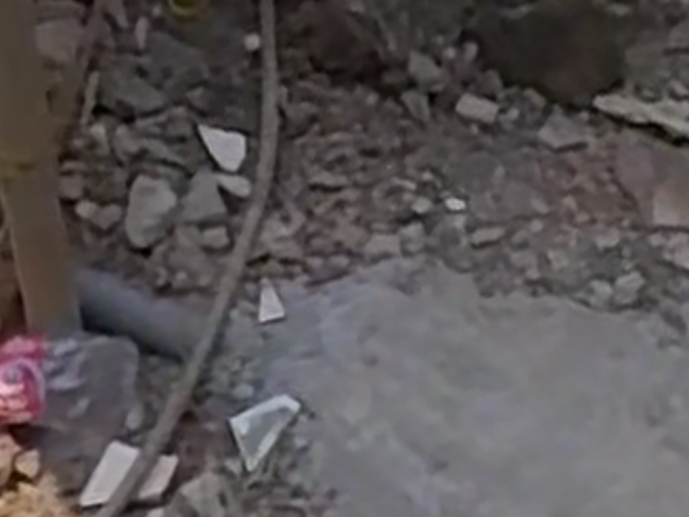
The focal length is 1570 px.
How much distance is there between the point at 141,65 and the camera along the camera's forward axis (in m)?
1.90

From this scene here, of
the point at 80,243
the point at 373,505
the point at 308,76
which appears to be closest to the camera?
the point at 373,505

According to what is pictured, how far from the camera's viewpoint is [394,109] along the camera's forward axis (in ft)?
6.40

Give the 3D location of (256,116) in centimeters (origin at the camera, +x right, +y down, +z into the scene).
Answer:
(-10.6, -17.2, 188.6)

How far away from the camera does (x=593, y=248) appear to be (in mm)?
1831

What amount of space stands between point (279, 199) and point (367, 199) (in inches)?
4.08

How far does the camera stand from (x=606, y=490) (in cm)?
155.0

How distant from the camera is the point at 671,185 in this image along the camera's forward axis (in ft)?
6.29

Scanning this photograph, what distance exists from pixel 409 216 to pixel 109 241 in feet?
1.14

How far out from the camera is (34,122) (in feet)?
5.93

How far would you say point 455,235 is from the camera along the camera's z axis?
1.80 meters

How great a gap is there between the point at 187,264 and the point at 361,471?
32.0 cm

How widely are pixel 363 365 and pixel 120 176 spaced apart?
1.182 feet

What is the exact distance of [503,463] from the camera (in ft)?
5.18

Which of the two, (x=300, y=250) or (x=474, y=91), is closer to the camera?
(x=300, y=250)

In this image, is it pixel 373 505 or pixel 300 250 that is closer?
pixel 373 505

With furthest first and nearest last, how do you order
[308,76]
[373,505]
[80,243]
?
[308,76], [80,243], [373,505]

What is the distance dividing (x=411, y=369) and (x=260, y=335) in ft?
0.56

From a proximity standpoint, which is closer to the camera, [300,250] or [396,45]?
[300,250]

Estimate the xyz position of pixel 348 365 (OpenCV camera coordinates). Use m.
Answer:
(0.004, 0.113, 1.670)

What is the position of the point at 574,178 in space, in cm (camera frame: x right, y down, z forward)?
(28.3, -9.8, 192.8)

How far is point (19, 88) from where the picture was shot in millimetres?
1822

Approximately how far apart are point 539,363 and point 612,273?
0.20 meters
